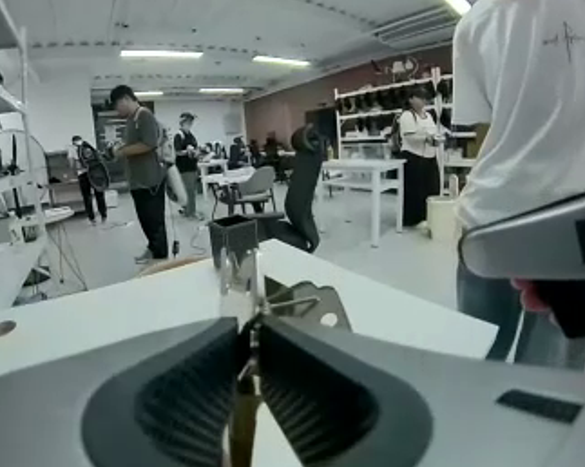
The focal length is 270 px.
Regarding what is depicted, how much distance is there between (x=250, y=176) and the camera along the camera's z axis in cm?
289.2

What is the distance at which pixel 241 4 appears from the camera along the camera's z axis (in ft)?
8.403

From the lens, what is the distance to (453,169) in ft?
12.975

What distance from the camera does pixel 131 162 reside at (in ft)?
5.991

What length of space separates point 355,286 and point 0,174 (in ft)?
5.315

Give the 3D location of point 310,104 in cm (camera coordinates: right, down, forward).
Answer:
(38.5, -234.4, 467.2)

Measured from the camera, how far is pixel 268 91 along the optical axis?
4.695 m

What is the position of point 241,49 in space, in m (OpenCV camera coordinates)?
(-0.801, -3.198, 4.046)

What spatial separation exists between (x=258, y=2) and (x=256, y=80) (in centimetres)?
202.7

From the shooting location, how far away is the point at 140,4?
2.084 meters

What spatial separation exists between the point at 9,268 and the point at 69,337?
1.034m

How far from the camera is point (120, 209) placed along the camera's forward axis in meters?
4.059

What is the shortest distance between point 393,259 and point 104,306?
7.437 ft

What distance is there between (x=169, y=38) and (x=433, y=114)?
13.719 ft

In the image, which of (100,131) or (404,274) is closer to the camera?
(404,274)

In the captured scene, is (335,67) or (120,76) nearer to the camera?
(120,76)

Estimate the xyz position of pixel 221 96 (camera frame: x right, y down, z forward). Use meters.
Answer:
(-1.225, -2.453, 4.391)

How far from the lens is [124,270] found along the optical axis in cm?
217.1

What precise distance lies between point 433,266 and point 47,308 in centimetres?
243.9

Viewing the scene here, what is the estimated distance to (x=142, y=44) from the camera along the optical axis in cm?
312.4

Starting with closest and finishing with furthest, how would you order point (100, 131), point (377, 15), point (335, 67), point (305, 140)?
1. point (305, 140)
2. point (377, 15)
3. point (100, 131)
4. point (335, 67)

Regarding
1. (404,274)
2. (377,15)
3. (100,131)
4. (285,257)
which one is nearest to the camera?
(285,257)
